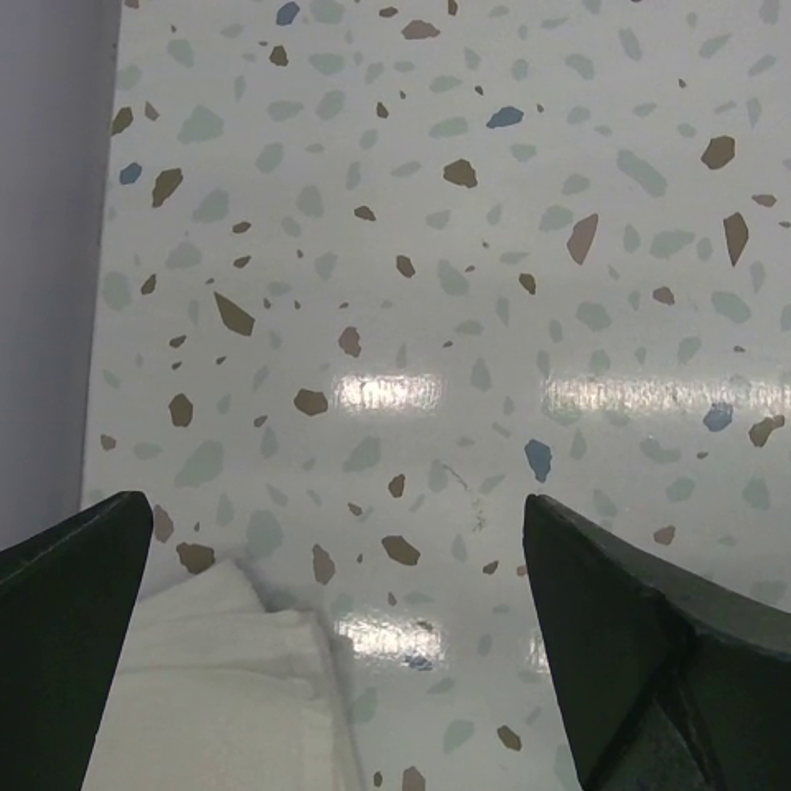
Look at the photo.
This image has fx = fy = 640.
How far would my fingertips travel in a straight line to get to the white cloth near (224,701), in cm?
21.6 cm
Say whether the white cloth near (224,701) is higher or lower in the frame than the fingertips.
lower
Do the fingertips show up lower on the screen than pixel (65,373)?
yes
